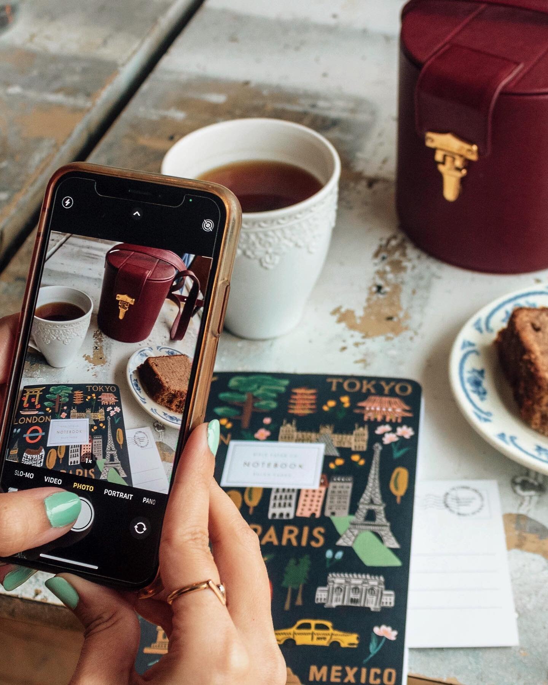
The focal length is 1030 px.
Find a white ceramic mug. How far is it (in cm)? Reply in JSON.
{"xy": [268, 233], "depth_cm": 50.3}
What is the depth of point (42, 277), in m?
0.447
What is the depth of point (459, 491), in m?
0.491
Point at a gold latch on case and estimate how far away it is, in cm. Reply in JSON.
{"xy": [451, 160], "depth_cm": 52.9}
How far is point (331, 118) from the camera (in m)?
0.716
